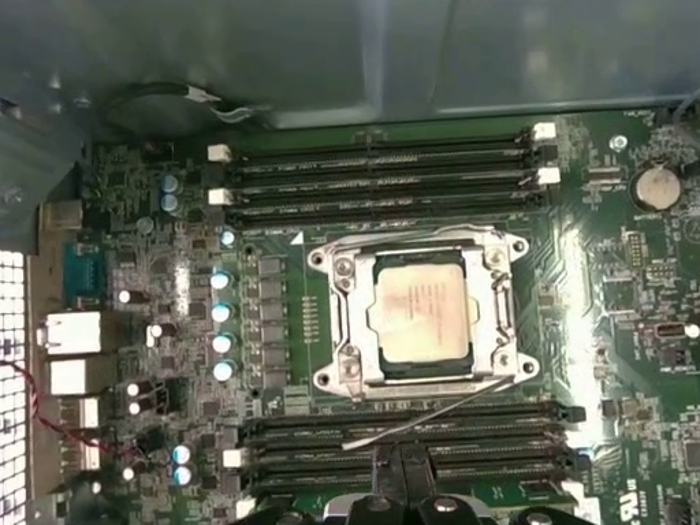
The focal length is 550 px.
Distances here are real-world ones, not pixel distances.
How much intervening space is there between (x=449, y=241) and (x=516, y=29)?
0.329 feet

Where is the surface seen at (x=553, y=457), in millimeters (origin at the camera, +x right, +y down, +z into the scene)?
(89, 85, 235)

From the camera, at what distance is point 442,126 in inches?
10.08

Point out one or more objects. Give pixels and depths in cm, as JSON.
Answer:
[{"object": "green motherboard", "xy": [617, 332], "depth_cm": 24.6}, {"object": "cpu", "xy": [421, 311], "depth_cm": 24.3}]

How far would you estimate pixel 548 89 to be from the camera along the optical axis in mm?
230

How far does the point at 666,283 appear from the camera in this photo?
0.246 meters

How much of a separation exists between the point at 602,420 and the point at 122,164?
0.255 m

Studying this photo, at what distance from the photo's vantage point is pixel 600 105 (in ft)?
0.823

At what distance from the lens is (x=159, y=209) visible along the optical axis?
262mm

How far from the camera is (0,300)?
0.209 meters

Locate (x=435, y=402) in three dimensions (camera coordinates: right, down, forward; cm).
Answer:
(3.9, 6.4, 24.6)

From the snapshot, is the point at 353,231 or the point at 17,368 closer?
the point at 17,368

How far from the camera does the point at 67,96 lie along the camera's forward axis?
8.03 inches

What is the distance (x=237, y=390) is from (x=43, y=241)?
0.349 ft

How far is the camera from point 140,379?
0.255m

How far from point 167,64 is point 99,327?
4.39 inches

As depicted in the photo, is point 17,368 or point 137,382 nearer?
point 17,368

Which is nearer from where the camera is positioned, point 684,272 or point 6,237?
point 6,237
